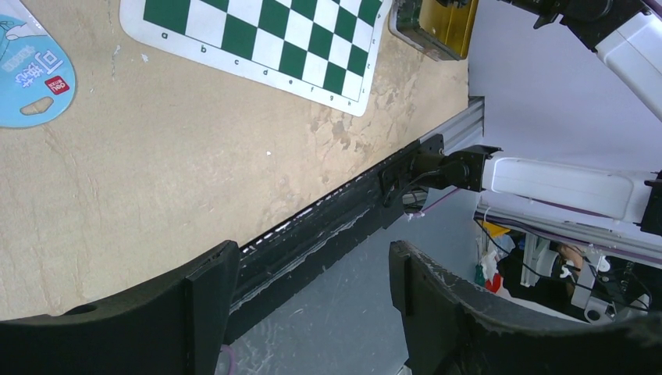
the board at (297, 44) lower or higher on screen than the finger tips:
Higher.
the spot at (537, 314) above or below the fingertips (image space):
Below.
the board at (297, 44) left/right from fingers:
4 centimetres to the left.
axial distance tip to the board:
33 centimetres.
